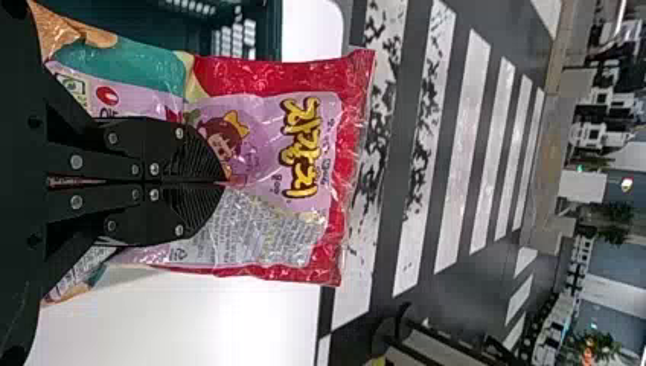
Tell me the distance between the camera and the point at (x=363, y=23). (in feet) Format: JSON
=> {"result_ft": 6.0}
Tell me: the point at (x=639, y=252) or the point at (x=396, y=221), which is nearer the camera? Format: JSON
=> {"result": "point at (x=396, y=221)"}
Give me the depth of the point at (x=255, y=346). (in feet) Format: JSON
=> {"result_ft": 2.0}
How much more depth does the point at (x=534, y=83) have than the point at (x=84, y=319)? (in feet) Format: JSON
=> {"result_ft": 14.0}
